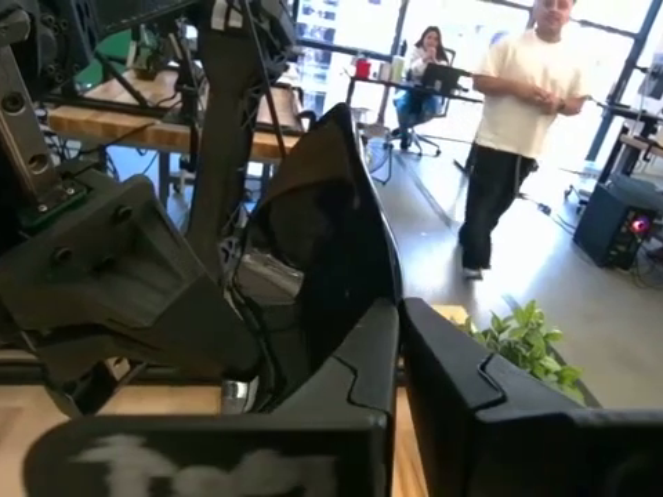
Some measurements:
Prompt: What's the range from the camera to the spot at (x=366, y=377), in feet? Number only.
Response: 0.2

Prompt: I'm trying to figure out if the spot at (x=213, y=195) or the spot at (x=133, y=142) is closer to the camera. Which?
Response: spot at (x=213, y=195)

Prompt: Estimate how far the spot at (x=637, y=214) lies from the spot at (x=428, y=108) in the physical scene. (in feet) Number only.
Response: 6.8

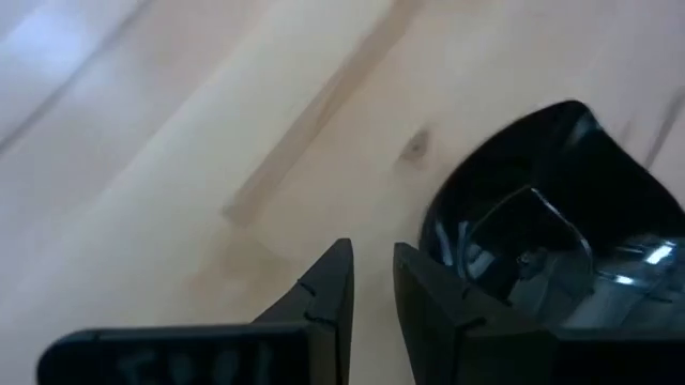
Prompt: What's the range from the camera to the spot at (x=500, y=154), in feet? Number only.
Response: 0.4

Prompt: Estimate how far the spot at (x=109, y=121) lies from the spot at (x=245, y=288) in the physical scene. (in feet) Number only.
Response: 0.3

